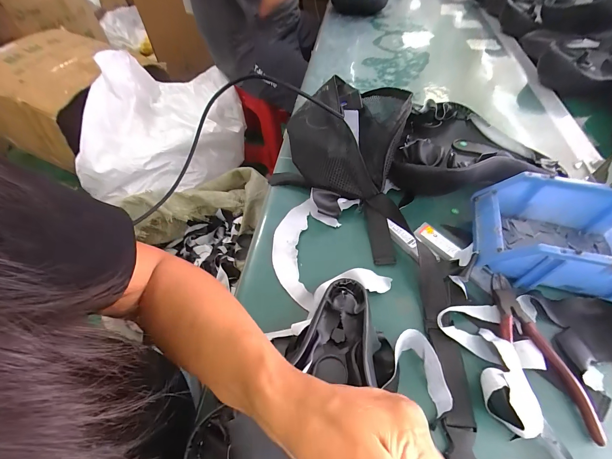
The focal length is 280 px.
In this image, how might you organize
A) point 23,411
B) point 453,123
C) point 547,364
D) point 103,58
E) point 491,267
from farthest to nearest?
point 103,58
point 453,123
point 491,267
point 547,364
point 23,411

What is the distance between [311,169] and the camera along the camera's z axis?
1.399 feet

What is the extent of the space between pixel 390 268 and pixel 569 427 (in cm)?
21.2

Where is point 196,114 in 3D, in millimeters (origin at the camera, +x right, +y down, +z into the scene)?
(-473, -493, 1207)

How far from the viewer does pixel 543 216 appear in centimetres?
38.0

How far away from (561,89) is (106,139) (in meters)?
1.50

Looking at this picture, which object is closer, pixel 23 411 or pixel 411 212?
pixel 23 411

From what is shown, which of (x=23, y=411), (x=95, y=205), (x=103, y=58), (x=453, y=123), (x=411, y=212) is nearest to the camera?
(x=23, y=411)

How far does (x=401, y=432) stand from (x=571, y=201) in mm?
377

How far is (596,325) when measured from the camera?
305 millimetres

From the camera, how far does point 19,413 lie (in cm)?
12.1

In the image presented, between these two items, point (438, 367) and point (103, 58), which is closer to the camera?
point (438, 367)

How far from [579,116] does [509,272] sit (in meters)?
0.58

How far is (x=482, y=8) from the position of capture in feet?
3.21

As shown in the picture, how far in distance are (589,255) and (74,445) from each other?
0.42 metres

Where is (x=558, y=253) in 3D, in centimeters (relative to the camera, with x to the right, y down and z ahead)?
(25.1, 2.4, 27.8)

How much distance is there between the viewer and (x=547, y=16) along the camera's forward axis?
0.78 meters

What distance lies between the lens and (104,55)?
3.577 ft

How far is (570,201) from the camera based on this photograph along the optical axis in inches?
13.89

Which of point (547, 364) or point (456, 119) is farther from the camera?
point (456, 119)

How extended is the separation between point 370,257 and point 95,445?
30.3cm

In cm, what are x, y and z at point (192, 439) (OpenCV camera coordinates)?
(-8.4, 15.7, 20.8)

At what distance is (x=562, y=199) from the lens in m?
0.35
